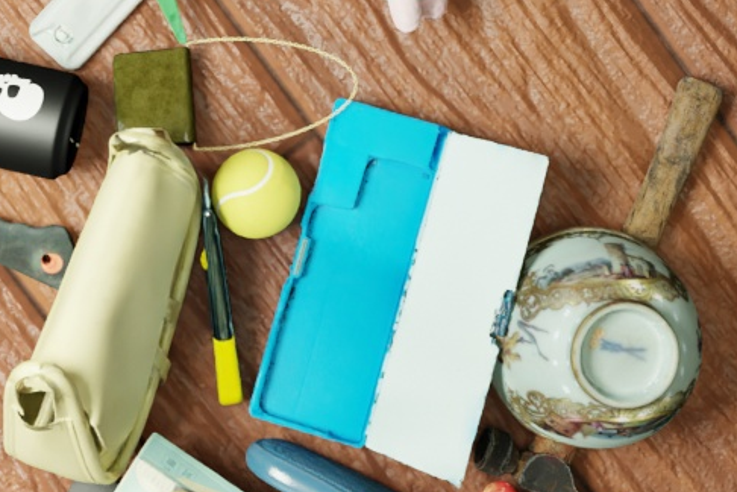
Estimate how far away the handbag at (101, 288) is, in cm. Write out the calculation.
Edge pixels: (177, 147), (47, 472)
Physical size parallel to the image plane ≈ 24.4 cm
Apparent size = √((177 − 47)² + (472 − 147)²) = 350 px
Focal length ≈ 1390 px
Depth = focal length × physical size / apparent size = 1390 × 24.4 / 350 = 96.9 cm
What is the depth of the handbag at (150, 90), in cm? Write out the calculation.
Edge pixels: (114, 93), (359, 93)
Physical size parallel to the image plane ≈ 18.2 cm
Apparent size = 359 − 114 = 245 px
Depth = focal length × physical size / apparent size = 1390 × 18.2 / 245 = 103.3 cm
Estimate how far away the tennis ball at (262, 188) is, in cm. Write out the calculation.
Edge pixels: (256, 147), (256, 239)
Physical size parallel to the image plane ≈ 6.7 cm
Apparent size = 239 − 147 = 92 px
Depth = focal length × physical size / apparent size = 1390 × 6.7 / 92 = 101.2 cm
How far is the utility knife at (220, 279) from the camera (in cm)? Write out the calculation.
Edge pixels: (206, 182), (232, 404)
Physical size parallel to the image plane ≈ 16.3 cm
Apparent size = √((232 − 206)² + (404 − 182)²) = 224 px
Depth = focal length × physical size / apparent size = 1390 × 16.3 / 224 = 101.1 cm
